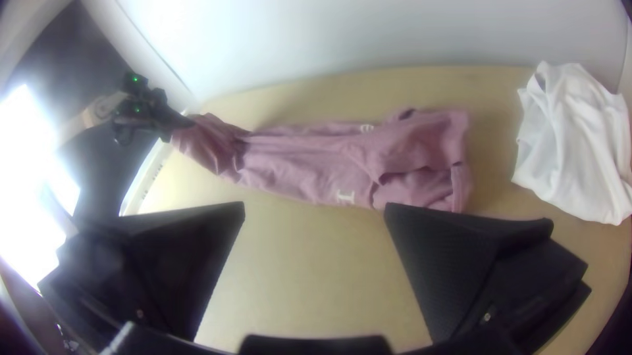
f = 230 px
> Does the spot at (351, 78) lie beyond 30 inches of the camera? Write 1 for yes and 0 for no.
0
> Tell me how far it is between the spot at (163, 314) and the spot at (166, 106). Report lengths in inches. Leave out the unit.
19.0
> What's the depth to the spot at (166, 106) in inches? Leave out the unit.
16.0
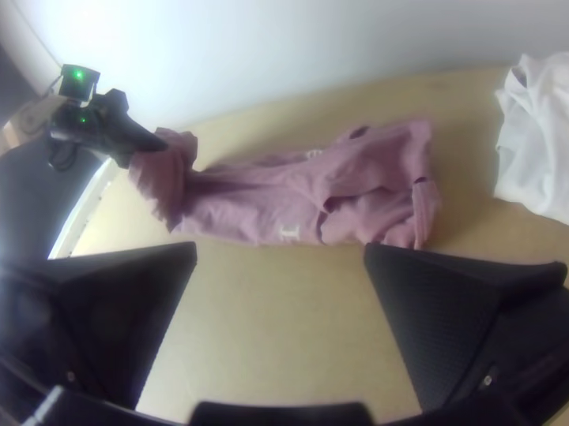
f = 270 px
> Does the spot at (274, 290) lie beyond 8 inches of the camera? Write 1 for yes and 0 for no.
1
> Tell me how far it is between the spot at (324, 196) and the spot at (269, 24). Report lengths in inches. Leave out the unit.
17.2
> What's the depth to the spot at (269, 24) in inches? Leave out the unit.
18.2
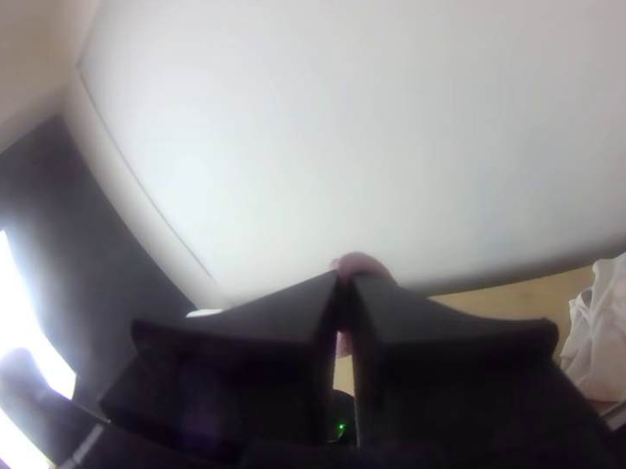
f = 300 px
> Does the spot at (419, 267) lie beyond 50 inches of the camera? Write 1 for yes and 0 for no.
0
> Tell me how far it is between the spot at (439, 72) and the spot at (97, 247). Report lengths in inches. Leave out the unit.
75.9
> What's the depth to the spot at (439, 72) in inches? Leave out the unit.
16.8
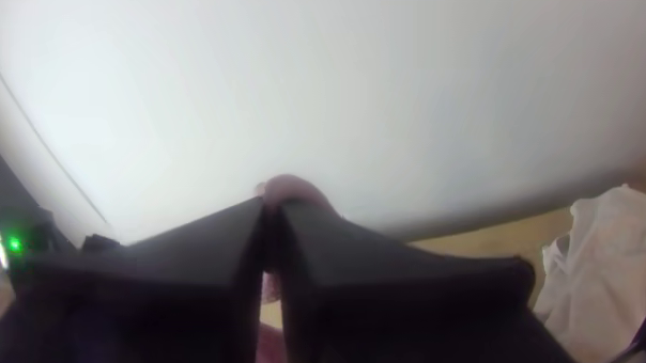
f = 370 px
> Does the spot at (282, 0) lie beyond 13 inches of the camera? Write 1 for yes and 0 for no.
1
> Tell me how far it is between the spot at (306, 152) and the spot at (328, 125). Report lengths in inches. Leave out the unit.
3.3
> What's the depth to the spot at (316, 131) in inches? Leave out the unit.
27.3
